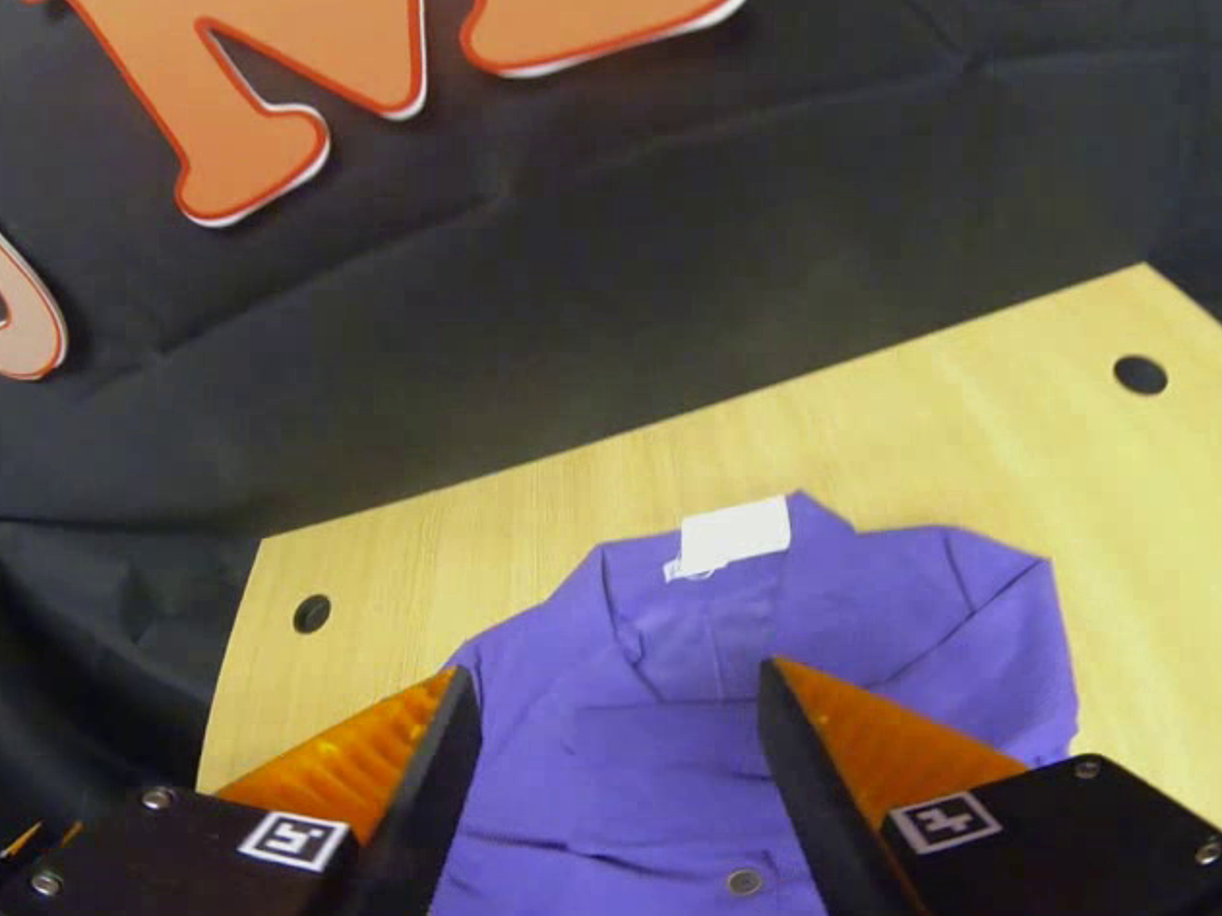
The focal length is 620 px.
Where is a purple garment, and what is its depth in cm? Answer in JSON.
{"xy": [645, 812], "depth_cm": 30.0}
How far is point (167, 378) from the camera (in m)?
0.428
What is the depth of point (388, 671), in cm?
48.7
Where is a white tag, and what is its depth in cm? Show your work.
Position in the image: (740, 531)
Opposite edges: (680, 549), (788, 524)
Size in the image = sqrt((788 - 680)^2 + (549 - 524)^2) = 111 px
Real size ≈ 8.7 cm
Distance from the camera = focal length * real size / size in the image = 620 * 8.7 / 111 = 48.6 cm
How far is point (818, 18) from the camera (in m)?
0.263
